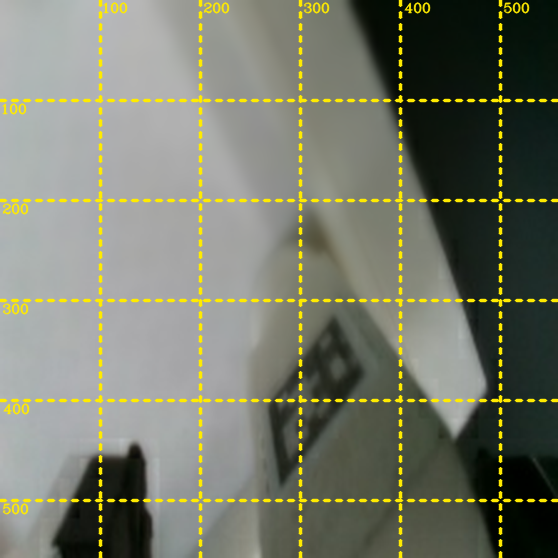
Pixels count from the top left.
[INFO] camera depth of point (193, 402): 14.4 cm
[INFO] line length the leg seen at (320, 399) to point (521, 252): 12.1 cm
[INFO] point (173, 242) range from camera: 13.5 cm
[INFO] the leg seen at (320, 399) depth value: 8.5 cm
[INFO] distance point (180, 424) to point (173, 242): 3.8 cm
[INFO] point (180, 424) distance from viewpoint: 14.4 cm
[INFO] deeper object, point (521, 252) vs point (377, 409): point (521, 252)
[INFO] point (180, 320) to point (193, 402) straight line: 1.8 cm
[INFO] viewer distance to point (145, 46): 12.6 cm
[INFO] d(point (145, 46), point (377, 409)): 9.8 cm
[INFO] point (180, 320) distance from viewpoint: 13.9 cm
